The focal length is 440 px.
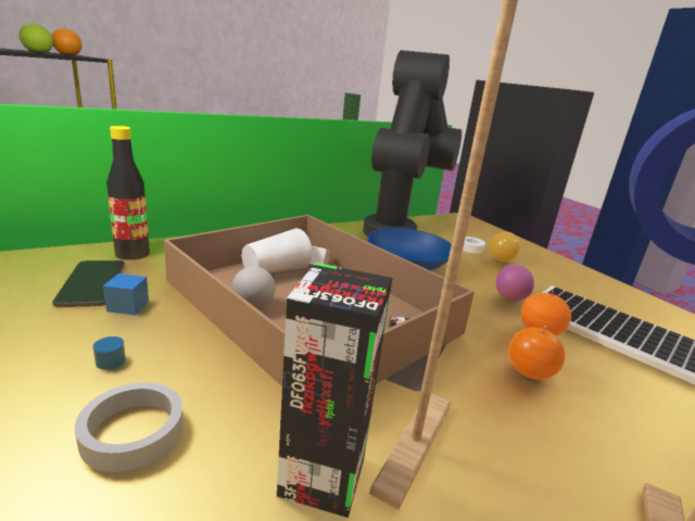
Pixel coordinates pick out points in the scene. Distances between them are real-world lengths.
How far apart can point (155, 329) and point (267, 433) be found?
0.25 metres

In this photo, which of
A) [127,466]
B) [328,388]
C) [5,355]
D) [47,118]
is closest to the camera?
[328,388]

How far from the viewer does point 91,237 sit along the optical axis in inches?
38.24

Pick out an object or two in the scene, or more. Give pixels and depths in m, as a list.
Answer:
- ball [505, 246]: 0.954 m
- box [329, 384]: 0.338 m
- phone [87, 283]: 0.699 m

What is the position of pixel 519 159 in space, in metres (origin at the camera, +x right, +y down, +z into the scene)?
(0.800, -0.472, 2.055)

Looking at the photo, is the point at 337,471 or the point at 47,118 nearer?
the point at 337,471

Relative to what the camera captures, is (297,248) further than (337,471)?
Yes

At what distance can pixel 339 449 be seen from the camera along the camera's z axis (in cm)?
36.0

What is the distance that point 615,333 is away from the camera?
0.71 m

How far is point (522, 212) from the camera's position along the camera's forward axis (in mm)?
2073

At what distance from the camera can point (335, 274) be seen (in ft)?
1.19

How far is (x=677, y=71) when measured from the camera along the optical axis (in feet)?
7.29

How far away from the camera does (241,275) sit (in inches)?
25.98

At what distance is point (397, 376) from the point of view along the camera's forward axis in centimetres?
57.7

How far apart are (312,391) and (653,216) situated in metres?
0.28

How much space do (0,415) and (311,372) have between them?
35.5cm

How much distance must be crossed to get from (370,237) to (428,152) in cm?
26.3

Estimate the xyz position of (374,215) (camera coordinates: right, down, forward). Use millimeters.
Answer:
(66, -112, 1096)
